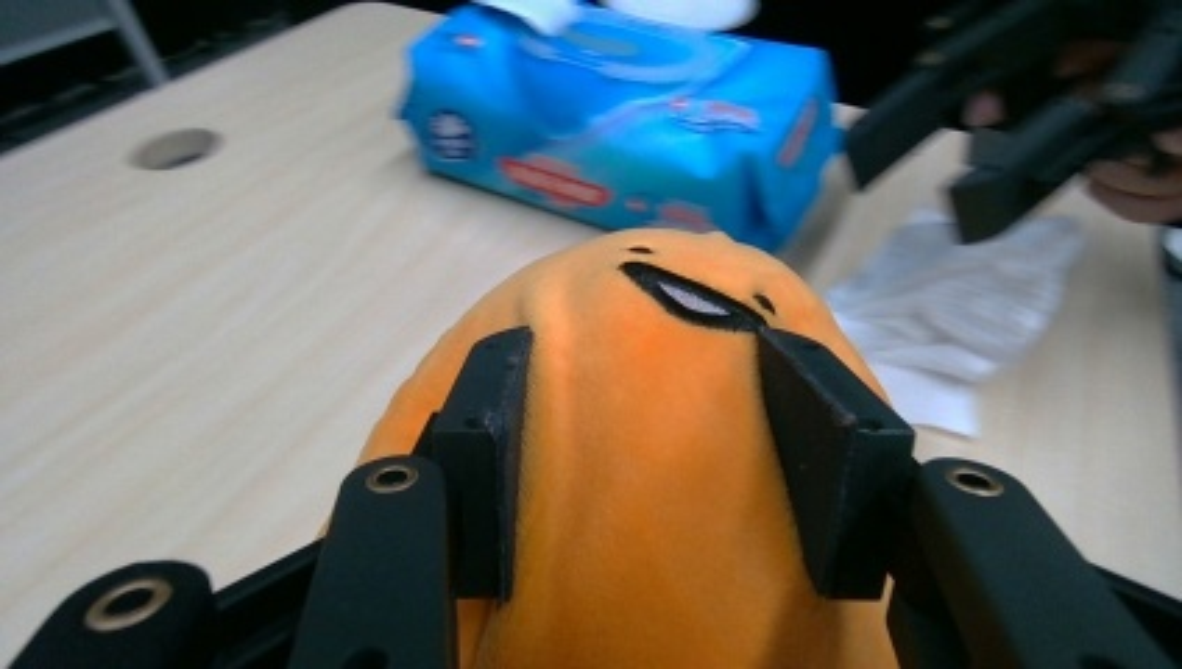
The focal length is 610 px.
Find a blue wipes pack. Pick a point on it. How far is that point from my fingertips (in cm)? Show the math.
Where the fingertips would meet: pixel (642, 375), depth: about 11.4 cm
Blue wipes pack: pixel (634, 121), depth: about 26.6 cm
Forward = object depth - fingertip depth = 26.6 - 11.4 = 15.2 cm
Right of the fingertips: about 0.9 cm
Down from the fingertips: about -10.2 cm
Total distance = sqrt(forward^2 + right^2 + down^2) = sqrt(15.2^2 + 0.9^2 + (-10.2)^2) = 18.3 cm
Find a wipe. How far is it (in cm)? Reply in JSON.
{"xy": [946, 308], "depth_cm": 26.8}
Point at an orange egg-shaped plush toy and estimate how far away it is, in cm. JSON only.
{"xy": [662, 583], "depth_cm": 7.6}
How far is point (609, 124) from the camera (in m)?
0.269
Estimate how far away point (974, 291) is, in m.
0.275
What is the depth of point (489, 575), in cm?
7.4
